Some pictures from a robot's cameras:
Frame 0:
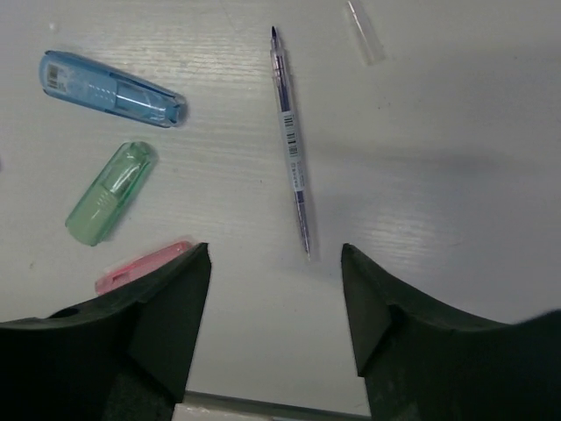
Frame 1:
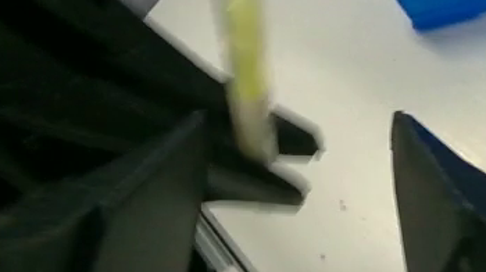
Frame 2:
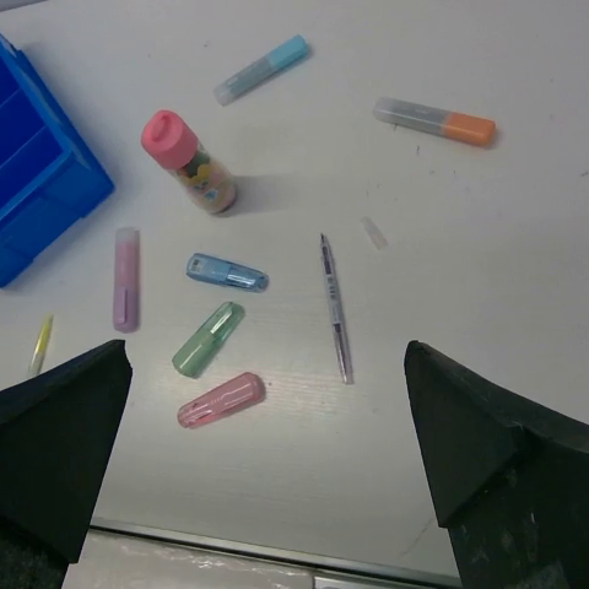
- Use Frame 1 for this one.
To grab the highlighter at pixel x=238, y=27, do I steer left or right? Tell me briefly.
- Left!
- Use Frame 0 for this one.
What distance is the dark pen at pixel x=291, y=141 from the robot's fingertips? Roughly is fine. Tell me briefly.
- approx 0.08 m
